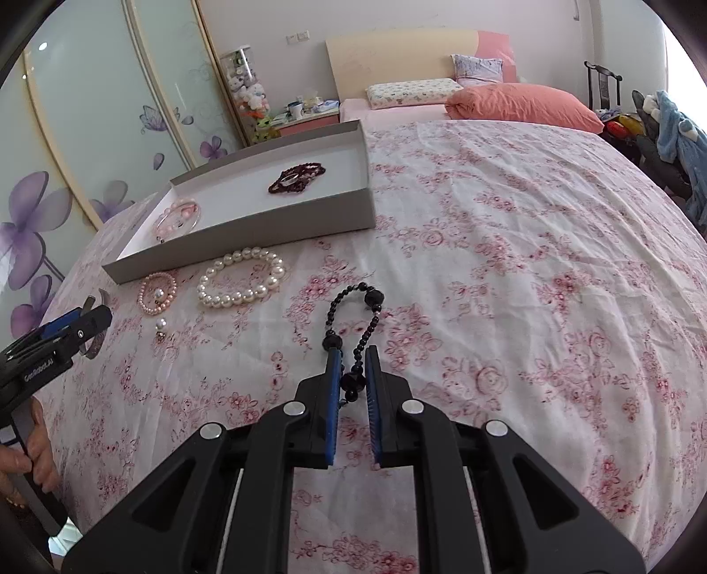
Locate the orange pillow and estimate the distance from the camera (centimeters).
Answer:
(522, 108), 76.3 centimeters

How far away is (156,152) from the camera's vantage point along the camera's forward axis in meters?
1.043

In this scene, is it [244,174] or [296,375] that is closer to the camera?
[296,375]

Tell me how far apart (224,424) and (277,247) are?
5.54 inches

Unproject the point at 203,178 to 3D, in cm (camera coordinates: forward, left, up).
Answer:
(35.7, 23.3, 16.9)

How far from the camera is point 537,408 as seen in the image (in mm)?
98

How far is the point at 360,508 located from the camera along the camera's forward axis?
0.089m

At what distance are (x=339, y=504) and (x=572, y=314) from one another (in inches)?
6.34

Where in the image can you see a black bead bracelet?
(354, 318)

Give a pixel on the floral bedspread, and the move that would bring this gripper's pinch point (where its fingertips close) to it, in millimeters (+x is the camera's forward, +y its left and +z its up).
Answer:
(508, 274), offset (22, -97, 44)

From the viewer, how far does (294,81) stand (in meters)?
1.668

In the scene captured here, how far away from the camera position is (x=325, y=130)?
1.059 feet

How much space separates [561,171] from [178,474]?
1.228 feet

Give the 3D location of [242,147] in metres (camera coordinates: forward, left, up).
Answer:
(1.969, 0.940, 1.183)

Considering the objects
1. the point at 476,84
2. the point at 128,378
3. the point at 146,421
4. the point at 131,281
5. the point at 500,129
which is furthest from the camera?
the point at 476,84

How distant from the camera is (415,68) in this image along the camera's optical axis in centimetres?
152.1

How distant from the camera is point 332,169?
0.286 m

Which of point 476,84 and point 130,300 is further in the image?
point 476,84

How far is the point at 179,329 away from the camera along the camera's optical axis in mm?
178

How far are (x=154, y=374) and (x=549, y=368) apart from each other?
0.252m
